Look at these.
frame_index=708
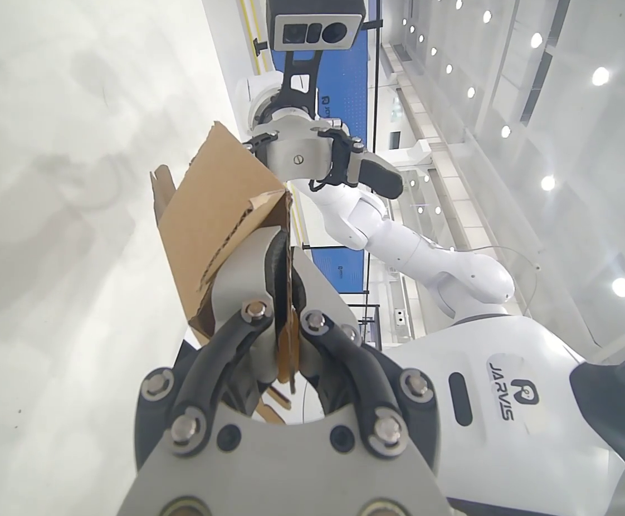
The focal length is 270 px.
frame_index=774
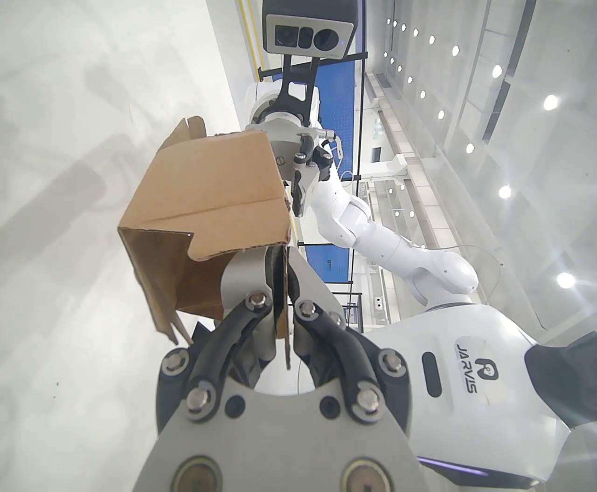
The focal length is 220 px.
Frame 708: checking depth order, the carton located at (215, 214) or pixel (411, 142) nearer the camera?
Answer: carton located at (215, 214)
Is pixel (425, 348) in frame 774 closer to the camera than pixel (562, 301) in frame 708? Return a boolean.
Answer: True
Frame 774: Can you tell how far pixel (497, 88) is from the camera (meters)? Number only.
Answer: 3.38
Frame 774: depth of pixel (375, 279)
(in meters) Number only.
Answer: 5.20
